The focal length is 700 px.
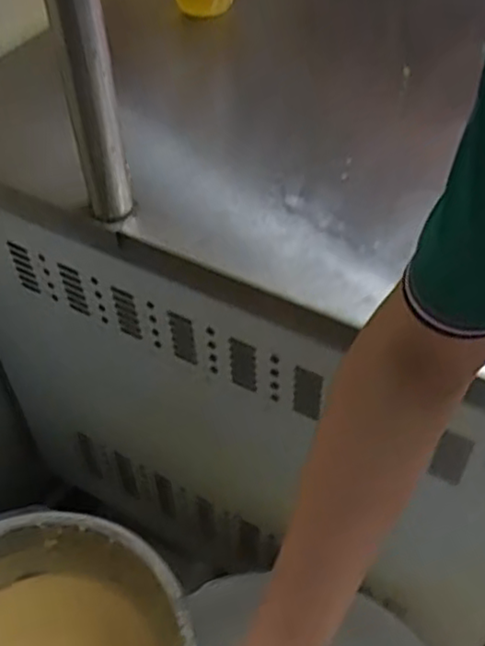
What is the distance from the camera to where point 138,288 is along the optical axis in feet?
2.27

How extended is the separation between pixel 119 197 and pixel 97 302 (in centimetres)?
17.4

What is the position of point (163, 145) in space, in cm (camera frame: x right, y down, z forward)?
(-8.7, -19.5, 80.2)

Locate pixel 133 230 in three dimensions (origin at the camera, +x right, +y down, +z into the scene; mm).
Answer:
(-94, -79, 621)

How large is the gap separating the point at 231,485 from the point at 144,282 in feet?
1.04

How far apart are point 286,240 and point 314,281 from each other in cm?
4.8

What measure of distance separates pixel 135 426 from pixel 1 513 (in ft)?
1.27

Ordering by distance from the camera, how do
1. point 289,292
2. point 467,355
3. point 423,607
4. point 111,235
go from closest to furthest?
point 467,355, point 289,292, point 111,235, point 423,607

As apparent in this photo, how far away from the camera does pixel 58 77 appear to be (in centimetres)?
84.6

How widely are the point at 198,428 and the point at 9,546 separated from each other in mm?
243

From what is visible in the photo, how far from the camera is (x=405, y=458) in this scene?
0.44 meters

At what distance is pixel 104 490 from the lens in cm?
108.9

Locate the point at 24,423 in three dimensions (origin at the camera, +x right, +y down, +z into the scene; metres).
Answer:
(-0.350, 0.164, 1.131)

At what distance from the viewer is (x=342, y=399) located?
43.6 cm

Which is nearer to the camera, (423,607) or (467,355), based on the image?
(467,355)

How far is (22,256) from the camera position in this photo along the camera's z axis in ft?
2.52

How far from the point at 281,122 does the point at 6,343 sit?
51.9 cm

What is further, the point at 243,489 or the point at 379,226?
the point at 243,489

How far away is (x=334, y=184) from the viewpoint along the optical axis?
2.162 feet

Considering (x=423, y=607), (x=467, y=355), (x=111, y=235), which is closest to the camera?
(x=467, y=355)

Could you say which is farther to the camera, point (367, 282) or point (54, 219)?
point (54, 219)

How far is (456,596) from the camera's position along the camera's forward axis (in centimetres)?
74.2

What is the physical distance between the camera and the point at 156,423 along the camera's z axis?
87.8 centimetres
